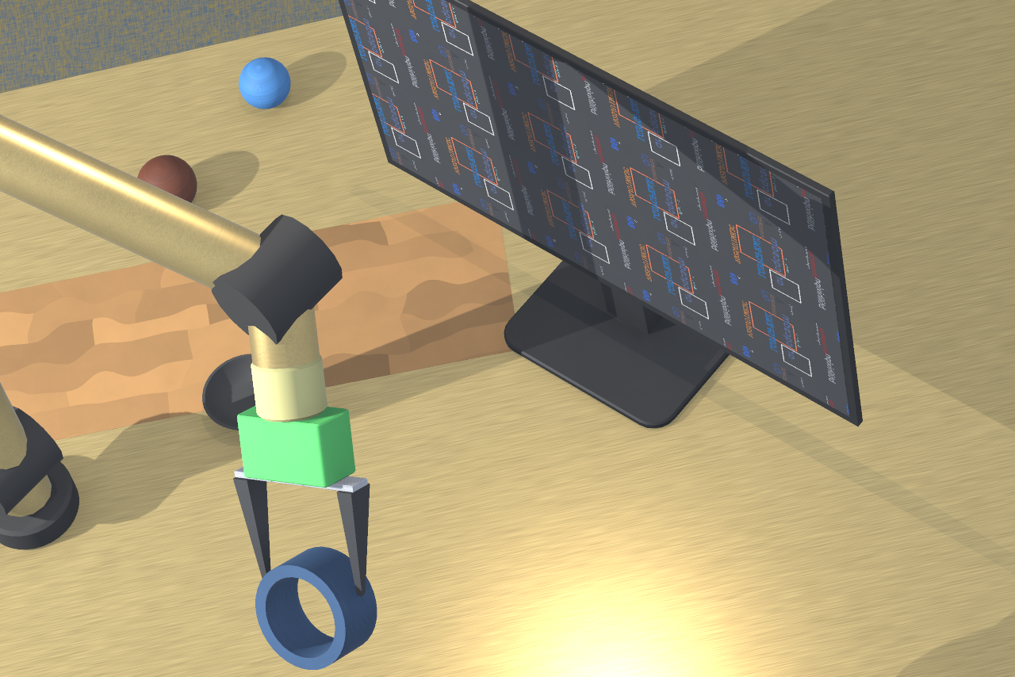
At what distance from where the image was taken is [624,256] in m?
3.256

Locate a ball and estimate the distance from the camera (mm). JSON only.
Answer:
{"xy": [264, 82], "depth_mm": 3607}

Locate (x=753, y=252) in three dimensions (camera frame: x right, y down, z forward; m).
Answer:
(0.233, -0.081, 3.061)

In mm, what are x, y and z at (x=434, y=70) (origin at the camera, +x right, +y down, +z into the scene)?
(-73, -267, 3227)

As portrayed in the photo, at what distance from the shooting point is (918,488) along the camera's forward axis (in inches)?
127.58

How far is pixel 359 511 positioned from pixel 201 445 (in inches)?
24.92

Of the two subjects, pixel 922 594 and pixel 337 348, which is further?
pixel 337 348

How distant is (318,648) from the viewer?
9.444 feet

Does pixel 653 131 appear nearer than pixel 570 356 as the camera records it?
Yes

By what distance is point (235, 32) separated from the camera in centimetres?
495.6

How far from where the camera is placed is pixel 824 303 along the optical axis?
3042mm

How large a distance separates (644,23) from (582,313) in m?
0.403

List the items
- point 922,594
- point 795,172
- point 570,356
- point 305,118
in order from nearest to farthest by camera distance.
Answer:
point 795,172 → point 922,594 → point 570,356 → point 305,118

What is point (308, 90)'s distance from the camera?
3658 mm

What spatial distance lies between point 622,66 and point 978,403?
0.601 metres

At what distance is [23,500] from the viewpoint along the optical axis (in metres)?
3.327

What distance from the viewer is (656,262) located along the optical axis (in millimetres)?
3218

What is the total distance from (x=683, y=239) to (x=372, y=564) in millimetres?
474
